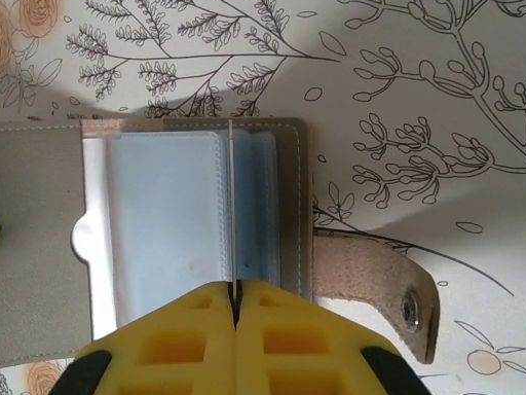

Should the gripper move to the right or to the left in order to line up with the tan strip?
Right.
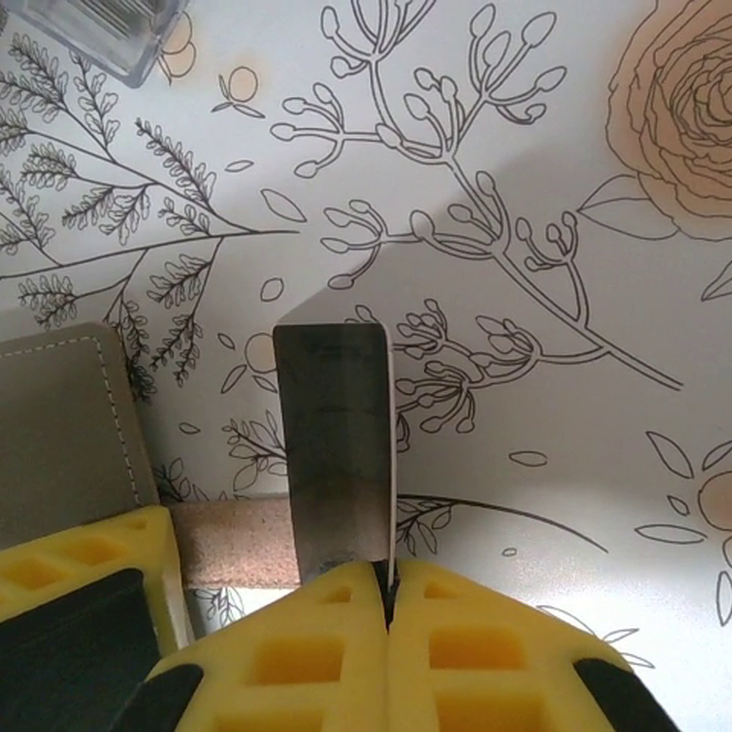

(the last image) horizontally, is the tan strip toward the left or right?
Left.
